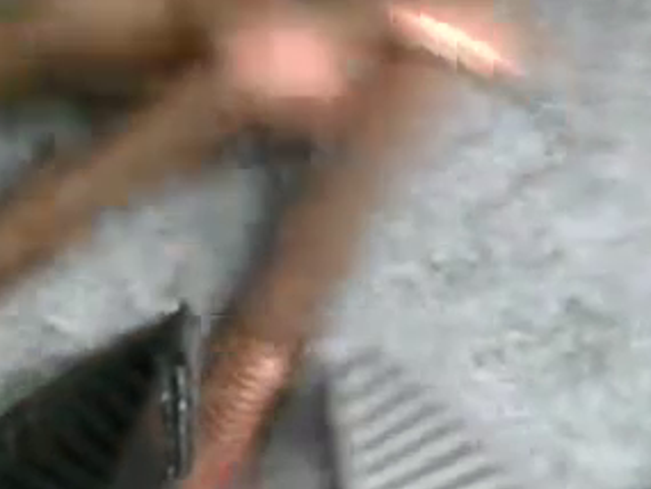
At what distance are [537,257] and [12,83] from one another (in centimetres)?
6.4

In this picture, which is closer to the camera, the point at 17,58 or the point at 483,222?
the point at 17,58

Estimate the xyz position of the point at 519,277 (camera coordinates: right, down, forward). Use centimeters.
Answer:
(2.3, 0.4, 12.6)

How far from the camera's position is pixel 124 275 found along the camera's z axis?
11.7 cm

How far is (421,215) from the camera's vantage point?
11.9cm

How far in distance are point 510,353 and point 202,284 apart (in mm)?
40

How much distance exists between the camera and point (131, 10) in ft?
0.32

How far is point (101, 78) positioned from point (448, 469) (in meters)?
0.05

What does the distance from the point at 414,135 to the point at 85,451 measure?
4.7 cm

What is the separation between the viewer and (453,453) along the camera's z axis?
0.10m

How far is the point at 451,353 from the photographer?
0.13 metres

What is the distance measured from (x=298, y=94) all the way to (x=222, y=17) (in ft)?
0.04

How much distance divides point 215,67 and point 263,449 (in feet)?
0.17

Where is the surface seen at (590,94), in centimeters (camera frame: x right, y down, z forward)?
(2.9, -1.6, 11.5)

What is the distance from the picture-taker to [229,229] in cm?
11.6

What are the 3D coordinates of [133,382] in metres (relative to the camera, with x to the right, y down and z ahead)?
(-0.020, 0.015, 0.110)

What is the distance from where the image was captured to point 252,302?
0.395 feet

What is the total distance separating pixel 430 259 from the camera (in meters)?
0.12

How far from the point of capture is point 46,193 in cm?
10.5
